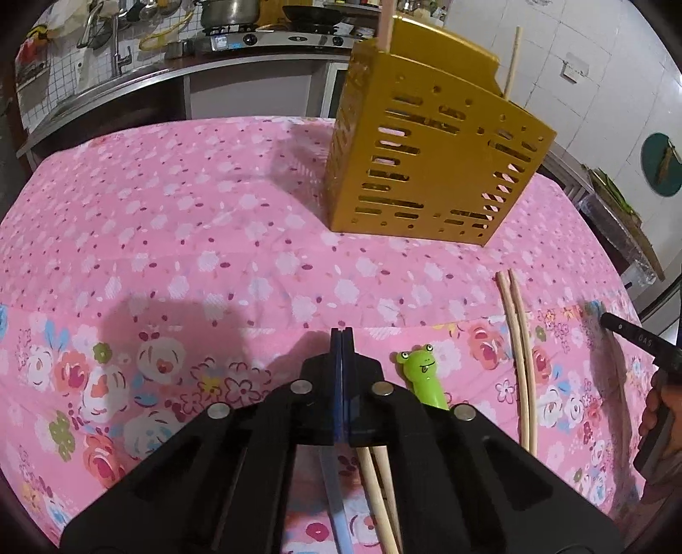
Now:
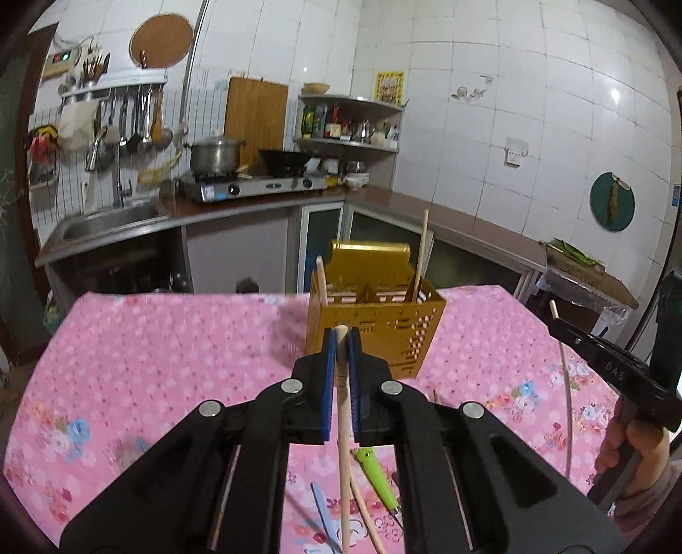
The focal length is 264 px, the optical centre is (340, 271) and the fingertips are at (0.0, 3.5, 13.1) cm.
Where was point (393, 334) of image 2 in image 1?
[483, 153]
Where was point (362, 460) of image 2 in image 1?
[414, 381]
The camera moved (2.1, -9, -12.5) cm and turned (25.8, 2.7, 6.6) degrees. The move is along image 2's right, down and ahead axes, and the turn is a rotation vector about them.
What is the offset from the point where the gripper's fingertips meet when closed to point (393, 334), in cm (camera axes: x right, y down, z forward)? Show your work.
Match in image 1: (483, 153)
Lens distortion: too large to triangulate
Depth by eye ≈ 29.7 cm
Right of the camera ≈ 6.2 cm
Down from the camera ≈ 7.3 cm
From the fingertips = (right, down, depth) - fingertips = (6.2, 7.3, 29.7) - (0.0, 3.5, 13.1) = (6.2, 3.8, 16.6) cm
Between the fingers? no
